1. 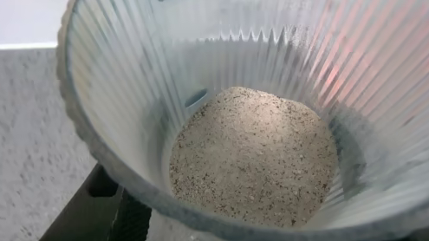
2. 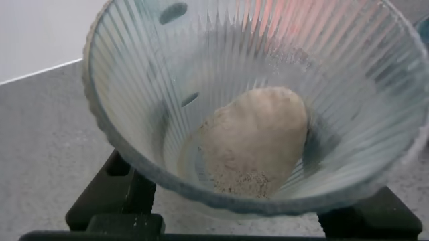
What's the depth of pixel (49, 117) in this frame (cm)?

Close to 40.2 cm.

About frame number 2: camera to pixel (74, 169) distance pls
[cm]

Around 34.8 cm.

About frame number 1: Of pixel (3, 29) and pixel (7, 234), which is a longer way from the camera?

Pixel (3, 29) is farther.

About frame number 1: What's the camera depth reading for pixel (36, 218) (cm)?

Maybe 22.9 cm.

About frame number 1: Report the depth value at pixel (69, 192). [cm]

Somewhere near 23.9 cm.

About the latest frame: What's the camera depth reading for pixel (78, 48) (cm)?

It's about 43.6 cm away.

